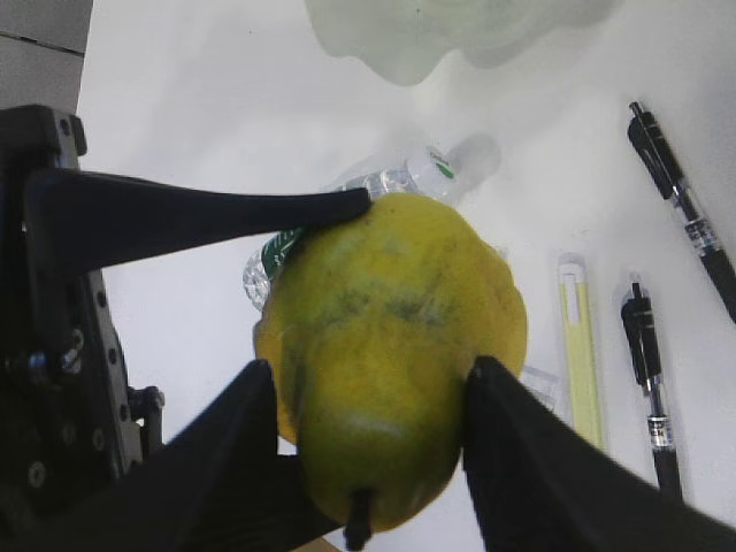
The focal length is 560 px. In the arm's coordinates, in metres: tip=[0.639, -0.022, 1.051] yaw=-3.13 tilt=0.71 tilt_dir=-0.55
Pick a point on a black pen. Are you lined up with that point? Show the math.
Black pen: pixel (650, 144)
Where the gripper would land if lowered vertically: (364, 372)
Gap right in the picture ≈ 0.014 m
Gap up in the picture ≈ 0.072 m
Picture right, in the arm's axes = (cos(yaw), sin(yaw)) = (cos(-3.13), sin(-3.13)) = (-1.000, -0.012)
Picture up, in the arm's axes = (-sin(yaw), cos(yaw)) = (0.012, -1.000)
Move = gap right × picture right + gap up × picture up = 0.014 × (-1.000, -0.012) + 0.072 × (0.012, -1.000) = (-0.013, -0.072) m
Goal = tip + move = (0.639, -0.022) + (-0.013, -0.072) = (0.626, -0.094) m
Distance to move = √((-0.013)² + (-0.072)²) = 0.073 m
Lined up (within 0.02 m)? 0.073 ≥ 0.02, so no
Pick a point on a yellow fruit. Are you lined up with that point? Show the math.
Yellow fruit: pixel (386, 304)
Where the gripper would land if lowered vertically: (364, 372)
Gap right in the picture ≈ 0.009 m
Gap up in the picture ≈ 0.017 m
Picture right, in the arm's axes = (cos(yaw), sin(yaw)) = (cos(-3.13), sin(-3.13)) = (-1.000, -0.012)
Picture up, in the arm's axes = (-sin(yaw), cos(yaw)) = (0.012, -1.000)
Move = gap right × picture right + gap up × picture up = 0.009 × (-1.000, -0.012) + 0.017 × (0.012, -1.000) = (-0.009, -0.017) m
Goal = tip + move = (0.639, -0.022) + (-0.009, -0.017) = (0.630, -0.039) m
Distance to move = √((-0.009)² + (-0.017)²) = 0.019 m
Lined up (within 0.02 m)? 0.019 < 0.02, so yes
